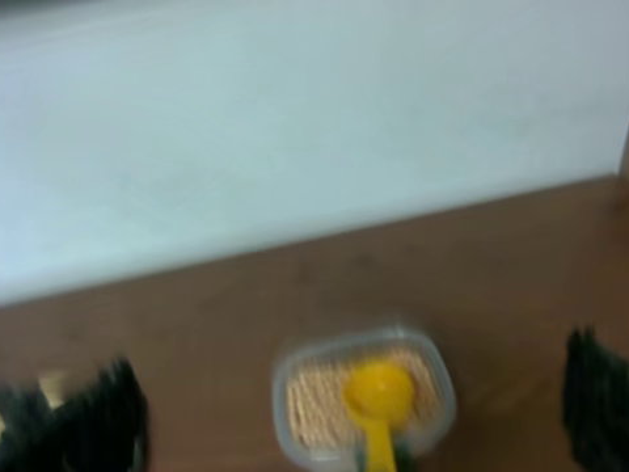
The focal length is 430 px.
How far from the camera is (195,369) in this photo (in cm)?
51.3

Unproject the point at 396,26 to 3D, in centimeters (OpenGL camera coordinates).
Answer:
(10.4, 26.4, -52.8)

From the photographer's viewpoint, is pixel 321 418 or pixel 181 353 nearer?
pixel 321 418

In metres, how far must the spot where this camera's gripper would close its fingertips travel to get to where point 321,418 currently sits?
0.313

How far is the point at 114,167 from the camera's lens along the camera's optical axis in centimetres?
59.0

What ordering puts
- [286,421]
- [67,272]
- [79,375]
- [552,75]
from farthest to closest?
1. [67,272]
2. [552,75]
3. [79,375]
4. [286,421]

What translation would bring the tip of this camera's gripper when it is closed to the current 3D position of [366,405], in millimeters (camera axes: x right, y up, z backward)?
(42, -118, -285)

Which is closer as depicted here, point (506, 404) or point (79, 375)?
point (506, 404)

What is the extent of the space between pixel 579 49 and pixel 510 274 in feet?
1.095

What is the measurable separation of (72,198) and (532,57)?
0.671 metres

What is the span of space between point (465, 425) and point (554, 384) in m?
0.103

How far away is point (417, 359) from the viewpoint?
0.411 meters

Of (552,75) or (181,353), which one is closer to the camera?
(181,353)

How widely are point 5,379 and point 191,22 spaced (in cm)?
49.6

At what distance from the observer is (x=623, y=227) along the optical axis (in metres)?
0.586

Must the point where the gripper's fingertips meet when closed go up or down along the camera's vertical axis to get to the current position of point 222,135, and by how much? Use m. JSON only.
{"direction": "up", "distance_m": 0.170}

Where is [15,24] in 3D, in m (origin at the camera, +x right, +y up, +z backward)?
(-0.329, 0.233, -0.480)

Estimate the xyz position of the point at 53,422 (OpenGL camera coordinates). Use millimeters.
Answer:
(-44, -32, -74)

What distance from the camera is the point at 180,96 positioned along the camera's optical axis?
544 mm

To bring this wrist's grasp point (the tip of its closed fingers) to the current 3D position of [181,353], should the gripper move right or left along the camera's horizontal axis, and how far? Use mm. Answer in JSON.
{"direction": "left", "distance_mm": 169}

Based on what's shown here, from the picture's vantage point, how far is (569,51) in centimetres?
57.2

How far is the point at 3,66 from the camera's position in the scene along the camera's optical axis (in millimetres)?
503

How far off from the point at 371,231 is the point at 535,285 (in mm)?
248

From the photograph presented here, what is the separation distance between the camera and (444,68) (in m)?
0.565

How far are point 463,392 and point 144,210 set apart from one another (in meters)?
0.491

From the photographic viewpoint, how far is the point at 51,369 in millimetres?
552

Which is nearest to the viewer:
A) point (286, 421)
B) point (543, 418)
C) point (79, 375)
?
point (286, 421)
